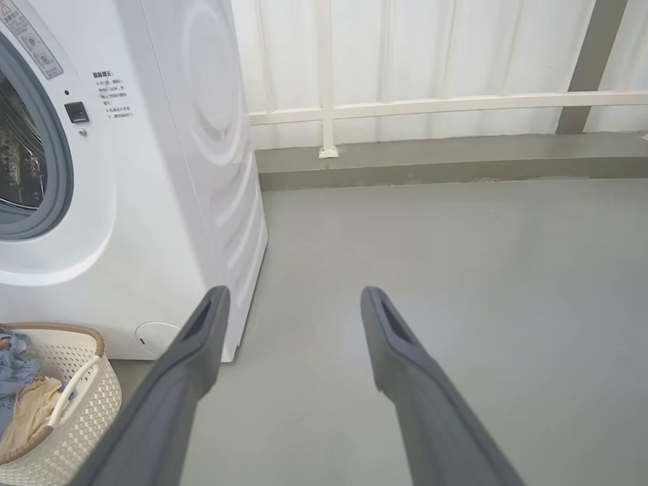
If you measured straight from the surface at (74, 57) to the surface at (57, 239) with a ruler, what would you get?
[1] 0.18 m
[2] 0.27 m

2

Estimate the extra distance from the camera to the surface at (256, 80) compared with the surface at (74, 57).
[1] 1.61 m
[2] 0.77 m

2

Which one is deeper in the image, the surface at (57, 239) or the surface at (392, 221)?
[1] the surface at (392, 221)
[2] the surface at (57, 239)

1

